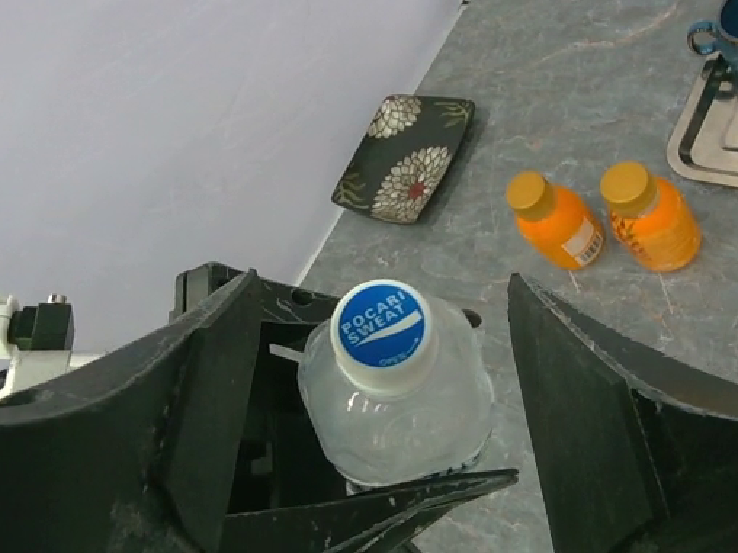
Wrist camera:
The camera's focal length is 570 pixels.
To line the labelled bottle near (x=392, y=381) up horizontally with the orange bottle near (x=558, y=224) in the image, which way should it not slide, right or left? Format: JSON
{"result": "left"}
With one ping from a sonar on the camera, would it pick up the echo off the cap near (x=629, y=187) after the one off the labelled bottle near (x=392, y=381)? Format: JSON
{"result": "yes"}
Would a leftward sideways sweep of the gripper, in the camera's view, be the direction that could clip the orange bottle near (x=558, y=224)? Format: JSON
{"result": "no"}
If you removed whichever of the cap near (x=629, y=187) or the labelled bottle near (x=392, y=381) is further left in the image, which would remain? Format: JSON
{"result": "the cap"}
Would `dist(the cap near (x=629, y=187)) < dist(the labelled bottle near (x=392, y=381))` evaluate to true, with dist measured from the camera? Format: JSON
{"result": "no"}
